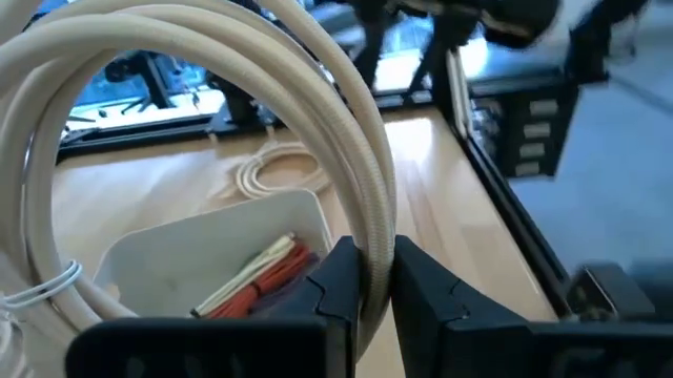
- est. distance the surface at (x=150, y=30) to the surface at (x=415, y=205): 38.0 cm
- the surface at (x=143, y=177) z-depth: 56.7 cm
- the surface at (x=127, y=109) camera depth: 314.0 cm
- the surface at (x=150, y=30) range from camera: 7.4 cm
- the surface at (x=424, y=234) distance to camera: 38.5 cm
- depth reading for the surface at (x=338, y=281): 7.3 cm
